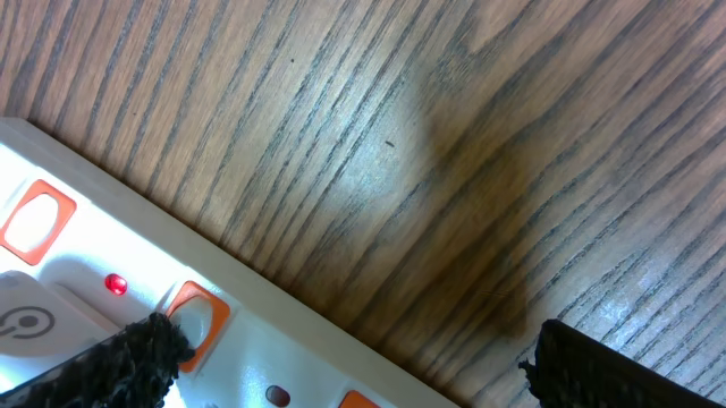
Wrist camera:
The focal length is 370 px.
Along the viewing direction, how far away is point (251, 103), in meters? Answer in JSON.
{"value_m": 0.11}
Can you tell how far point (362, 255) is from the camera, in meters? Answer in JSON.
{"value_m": 0.11}
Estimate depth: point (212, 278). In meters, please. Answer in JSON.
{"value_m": 0.10}
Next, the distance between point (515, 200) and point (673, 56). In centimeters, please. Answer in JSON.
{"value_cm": 5}
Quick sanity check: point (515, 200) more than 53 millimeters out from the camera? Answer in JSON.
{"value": true}
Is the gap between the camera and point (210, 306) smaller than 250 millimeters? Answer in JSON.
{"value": true}
